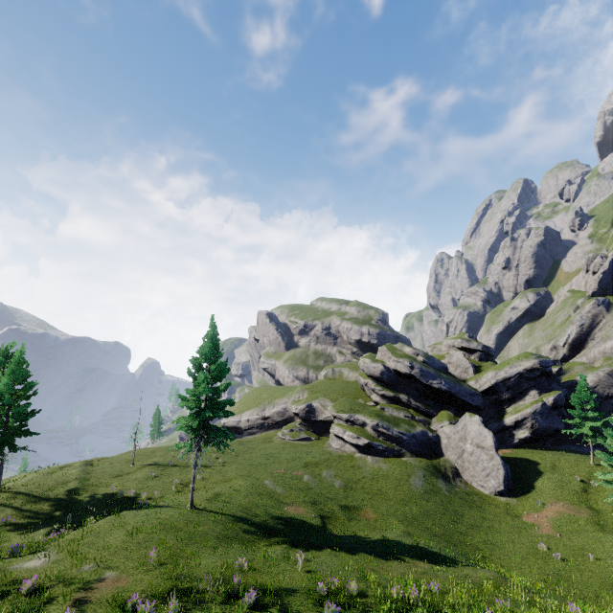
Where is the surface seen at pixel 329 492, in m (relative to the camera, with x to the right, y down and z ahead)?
(2.39, 19.01, 31.28)

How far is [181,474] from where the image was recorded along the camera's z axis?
34.0m

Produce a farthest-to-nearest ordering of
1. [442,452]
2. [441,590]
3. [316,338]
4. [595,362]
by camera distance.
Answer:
1. [316,338]
2. [595,362]
3. [442,452]
4. [441,590]

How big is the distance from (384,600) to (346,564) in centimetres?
460

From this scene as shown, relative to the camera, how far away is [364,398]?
52062 millimetres

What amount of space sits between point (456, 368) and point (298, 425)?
28.4m

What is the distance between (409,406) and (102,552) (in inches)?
1605

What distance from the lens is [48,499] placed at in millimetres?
27688

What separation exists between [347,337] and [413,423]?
1284 inches

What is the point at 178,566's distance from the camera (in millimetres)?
16422

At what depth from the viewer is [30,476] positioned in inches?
1309

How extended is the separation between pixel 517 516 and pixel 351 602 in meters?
28.3

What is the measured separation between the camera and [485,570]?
21.0m

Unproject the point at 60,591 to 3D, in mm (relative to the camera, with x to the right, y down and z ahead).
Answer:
(-11341, 13154, 14148)

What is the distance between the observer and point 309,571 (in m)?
17.3

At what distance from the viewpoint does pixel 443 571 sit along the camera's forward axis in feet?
66.5

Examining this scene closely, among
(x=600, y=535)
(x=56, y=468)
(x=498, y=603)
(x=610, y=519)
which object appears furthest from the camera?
(x=56, y=468)

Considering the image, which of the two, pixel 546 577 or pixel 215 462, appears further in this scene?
pixel 215 462

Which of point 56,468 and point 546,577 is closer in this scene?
point 546,577

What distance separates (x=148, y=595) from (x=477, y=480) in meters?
37.6

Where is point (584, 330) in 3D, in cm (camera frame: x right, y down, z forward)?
(5279, 463, 5816)

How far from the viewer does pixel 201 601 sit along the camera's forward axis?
551 inches

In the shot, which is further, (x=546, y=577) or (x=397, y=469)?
(x=397, y=469)
